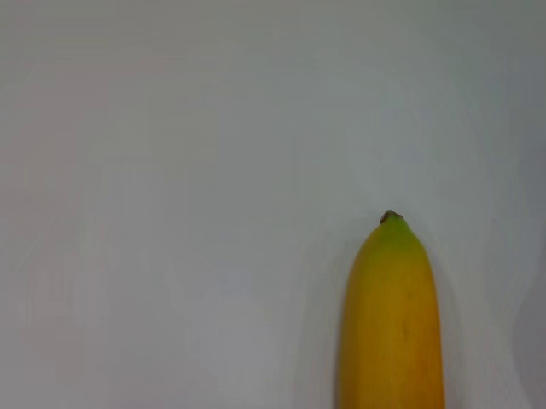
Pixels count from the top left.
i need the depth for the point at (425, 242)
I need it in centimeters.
23 cm
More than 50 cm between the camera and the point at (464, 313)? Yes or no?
no
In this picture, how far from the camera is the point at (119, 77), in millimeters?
290 mm
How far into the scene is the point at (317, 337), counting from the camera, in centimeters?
21 cm
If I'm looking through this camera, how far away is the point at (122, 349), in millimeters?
213 mm
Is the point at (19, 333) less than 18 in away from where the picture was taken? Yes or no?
yes
